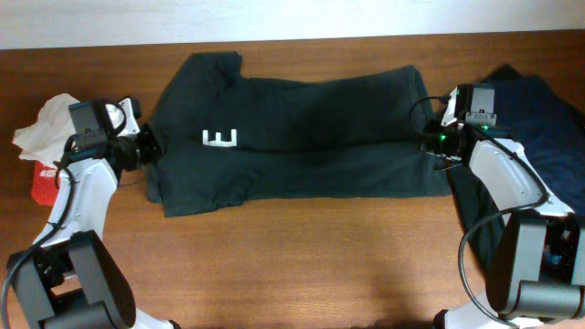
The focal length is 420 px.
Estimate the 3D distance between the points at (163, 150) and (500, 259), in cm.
58.2
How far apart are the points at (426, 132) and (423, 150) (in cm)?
3.4
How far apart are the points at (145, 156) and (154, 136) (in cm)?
4.2
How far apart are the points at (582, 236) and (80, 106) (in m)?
0.708
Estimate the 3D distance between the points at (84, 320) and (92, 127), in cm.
33.2
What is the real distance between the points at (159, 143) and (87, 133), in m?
0.135
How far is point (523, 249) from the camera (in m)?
0.456
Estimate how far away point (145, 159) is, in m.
0.788
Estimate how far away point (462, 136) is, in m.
0.653
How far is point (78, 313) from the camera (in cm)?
45.3
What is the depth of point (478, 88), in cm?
69.1
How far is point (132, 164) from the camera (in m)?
0.759
